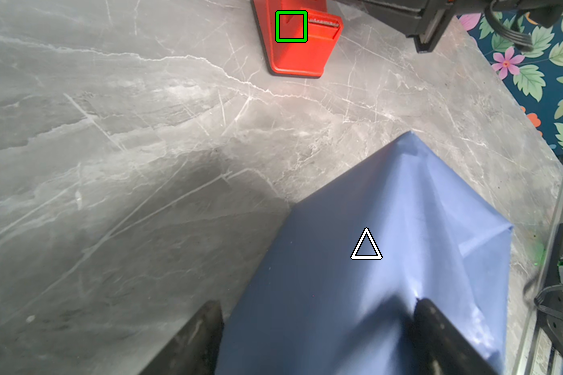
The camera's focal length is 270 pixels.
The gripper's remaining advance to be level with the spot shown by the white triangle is 1.4 centimetres.
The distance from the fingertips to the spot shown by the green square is 22.0 centimetres.
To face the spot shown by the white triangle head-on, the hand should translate 1.8 centimetres right and 1.8 centimetres up.
